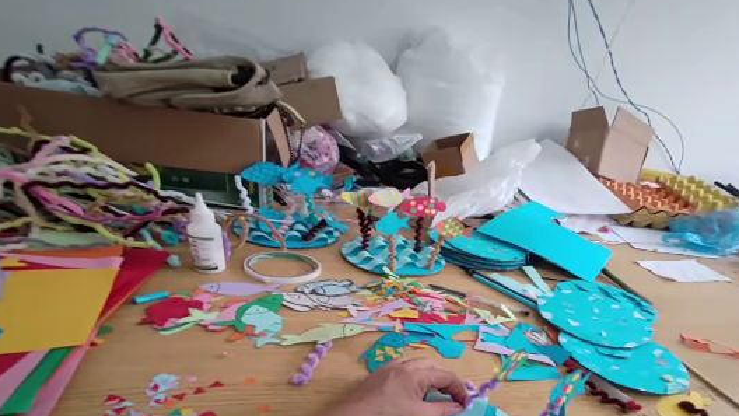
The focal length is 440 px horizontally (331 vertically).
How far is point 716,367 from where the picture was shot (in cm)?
41.5

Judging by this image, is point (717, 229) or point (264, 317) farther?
point (717, 229)

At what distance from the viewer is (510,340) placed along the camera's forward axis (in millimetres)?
433

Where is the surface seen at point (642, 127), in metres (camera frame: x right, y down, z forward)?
(0.779, -0.301, 1.279)

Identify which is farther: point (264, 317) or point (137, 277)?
point (137, 277)

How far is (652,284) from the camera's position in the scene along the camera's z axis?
0.655 metres

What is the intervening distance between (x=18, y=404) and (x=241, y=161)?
1.514 feet

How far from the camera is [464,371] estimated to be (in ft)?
1.212

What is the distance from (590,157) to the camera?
47.03 inches

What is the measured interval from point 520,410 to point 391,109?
2.879 ft

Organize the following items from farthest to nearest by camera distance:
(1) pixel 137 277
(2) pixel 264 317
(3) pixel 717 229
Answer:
1. (3) pixel 717 229
2. (1) pixel 137 277
3. (2) pixel 264 317

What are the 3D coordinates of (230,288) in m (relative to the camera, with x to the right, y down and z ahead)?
(-0.152, 0.118, 0.494)

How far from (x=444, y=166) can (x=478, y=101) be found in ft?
0.968

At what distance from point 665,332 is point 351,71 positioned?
86.5 centimetres

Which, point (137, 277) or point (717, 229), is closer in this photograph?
point (137, 277)

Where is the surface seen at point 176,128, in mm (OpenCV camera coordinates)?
(-237, -120, 658)

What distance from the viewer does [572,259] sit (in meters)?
0.664

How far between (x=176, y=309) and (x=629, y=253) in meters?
0.776

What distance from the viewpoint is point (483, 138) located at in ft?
3.819

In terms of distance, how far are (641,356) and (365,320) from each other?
0.313m

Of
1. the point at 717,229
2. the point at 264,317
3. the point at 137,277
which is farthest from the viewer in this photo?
the point at 717,229

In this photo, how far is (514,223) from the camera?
2.505 feet

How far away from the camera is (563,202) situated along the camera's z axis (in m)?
1.050
